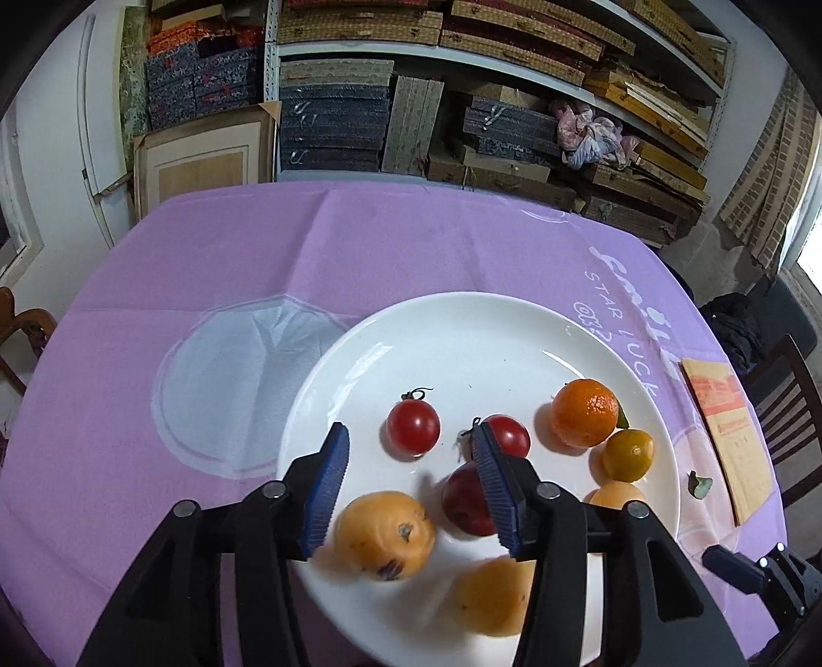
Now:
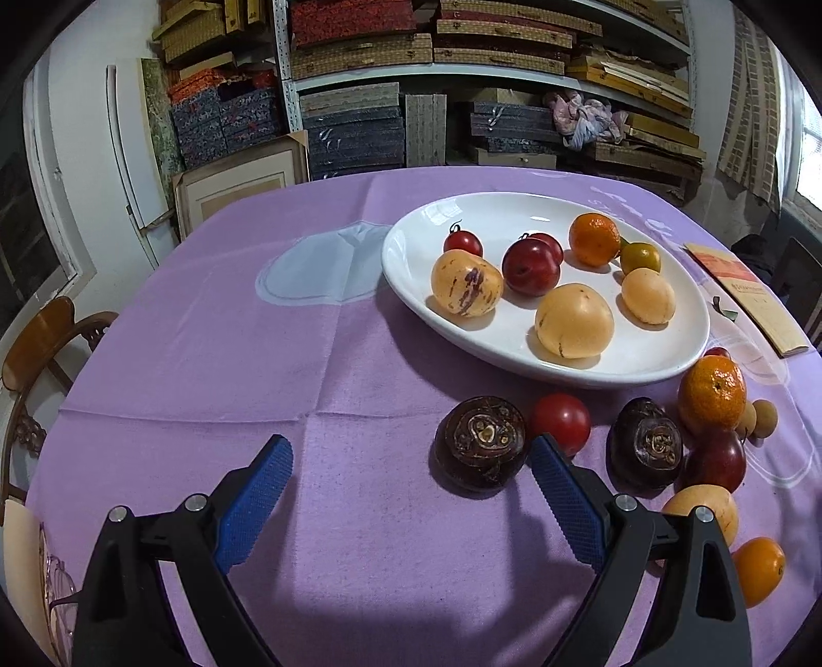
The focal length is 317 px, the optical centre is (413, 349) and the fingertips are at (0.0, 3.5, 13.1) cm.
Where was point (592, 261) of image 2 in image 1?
[570, 444]
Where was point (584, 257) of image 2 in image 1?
[563, 438]
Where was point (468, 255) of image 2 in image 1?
[392, 514]
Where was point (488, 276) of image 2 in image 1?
[410, 554]
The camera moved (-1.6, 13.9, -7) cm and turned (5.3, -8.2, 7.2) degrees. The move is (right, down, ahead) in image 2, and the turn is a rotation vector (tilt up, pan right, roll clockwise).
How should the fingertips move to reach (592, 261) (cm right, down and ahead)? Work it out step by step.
Match in image 1: (570, 444)
Lens distortion: too large to triangulate
Depth ≈ 23.2 cm
Right of the camera ≈ 15.3 cm
Down from the camera ≈ -7.5 cm
Offset = (right, down, depth) − fingertips = (15.3, -7.5, 23.2) − (0.0, 3.5, 13.1) = (15.3, -11.0, 10.1) cm
Is that point where the fingertips would close? no
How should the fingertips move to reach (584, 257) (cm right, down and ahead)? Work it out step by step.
Match in image 1: (563, 438)
Lens distortion: too large to triangulate
Depth ≈ 23.3 cm
Right of the camera ≈ 14.6 cm
Down from the camera ≈ -7.8 cm
Offset = (right, down, depth) − fingertips = (14.6, -7.8, 23.3) − (0.0, 3.5, 13.1) = (14.6, -11.3, 10.2) cm
Is that point where the fingertips would close? no
